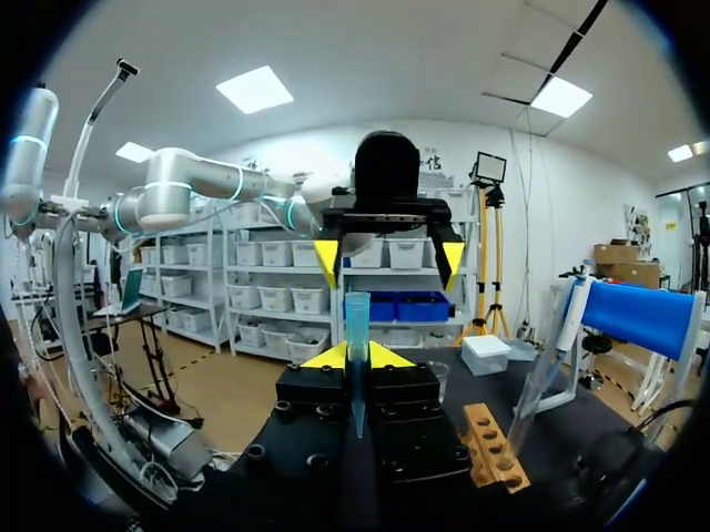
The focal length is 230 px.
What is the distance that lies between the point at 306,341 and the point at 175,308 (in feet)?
6.717

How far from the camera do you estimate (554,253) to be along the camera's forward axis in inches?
82.51

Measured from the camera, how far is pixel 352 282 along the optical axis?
2.450m

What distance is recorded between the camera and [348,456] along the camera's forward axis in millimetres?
268

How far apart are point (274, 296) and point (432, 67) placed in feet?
8.121

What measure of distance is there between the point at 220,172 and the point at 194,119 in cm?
252.1

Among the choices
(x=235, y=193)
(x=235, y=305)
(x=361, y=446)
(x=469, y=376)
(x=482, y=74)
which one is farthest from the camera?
(x=235, y=305)

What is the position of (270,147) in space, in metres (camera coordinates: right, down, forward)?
(-1.142, -1.408, 2.591)

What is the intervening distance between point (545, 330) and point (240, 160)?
450.9cm

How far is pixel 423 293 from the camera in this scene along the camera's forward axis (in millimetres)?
2244

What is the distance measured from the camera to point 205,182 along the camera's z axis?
45.9 centimetres

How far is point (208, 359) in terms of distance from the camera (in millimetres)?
1886

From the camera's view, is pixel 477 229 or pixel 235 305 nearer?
pixel 477 229

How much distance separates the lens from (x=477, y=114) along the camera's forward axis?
2032mm

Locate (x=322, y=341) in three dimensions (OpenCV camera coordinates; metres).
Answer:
(-0.321, 0.711, 1.894)

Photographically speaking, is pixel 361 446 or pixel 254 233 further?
pixel 254 233

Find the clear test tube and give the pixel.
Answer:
[357,321]

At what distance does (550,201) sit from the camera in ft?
6.861
